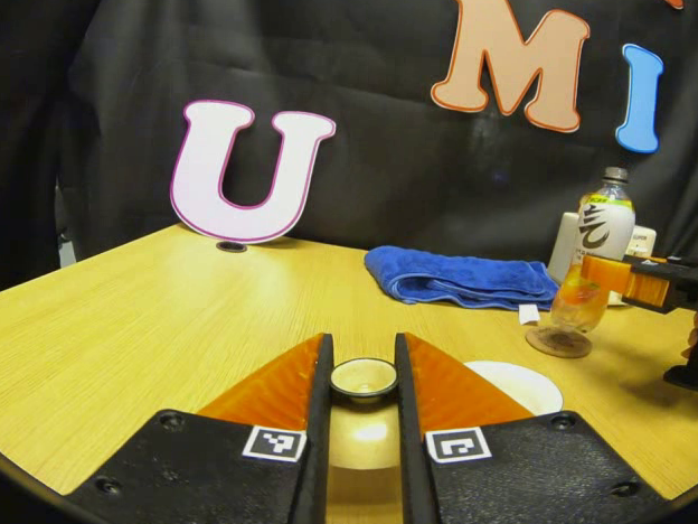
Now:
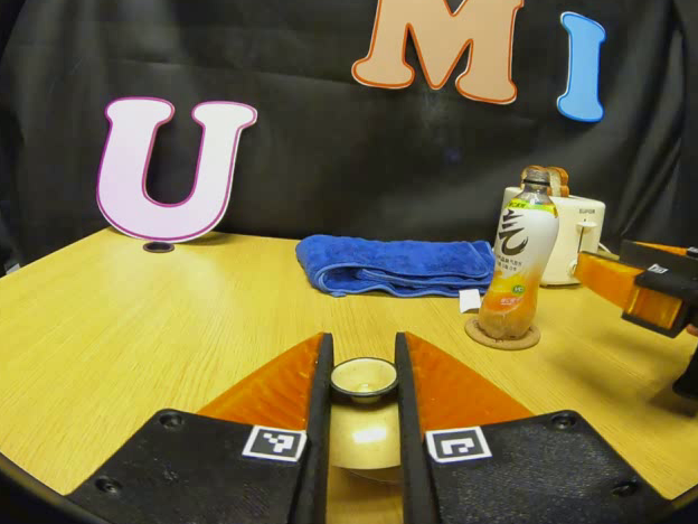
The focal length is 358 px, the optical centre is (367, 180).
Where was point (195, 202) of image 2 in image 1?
[270, 206]
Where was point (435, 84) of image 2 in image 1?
[506, 110]
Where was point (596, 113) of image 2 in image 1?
[652, 145]
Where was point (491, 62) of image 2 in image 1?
[558, 91]
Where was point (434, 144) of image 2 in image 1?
[501, 167]
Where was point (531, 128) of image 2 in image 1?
[591, 156]
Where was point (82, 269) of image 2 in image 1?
[152, 263]
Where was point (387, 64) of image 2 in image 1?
[463, 88]
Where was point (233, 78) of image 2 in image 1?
[313, 90]
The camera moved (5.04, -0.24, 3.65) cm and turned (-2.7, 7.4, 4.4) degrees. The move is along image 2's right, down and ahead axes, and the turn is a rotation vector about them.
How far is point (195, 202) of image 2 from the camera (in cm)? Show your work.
Same point in image 1: (270, 206)
Lens distortion: too large to triangulate
Estimated depth ≈ 61.4 cm
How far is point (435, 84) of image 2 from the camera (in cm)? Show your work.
Same point in image 1: (506, 110)
Lens distortion: too large to triangulate
Estimated depth ≈ 71.0 cm
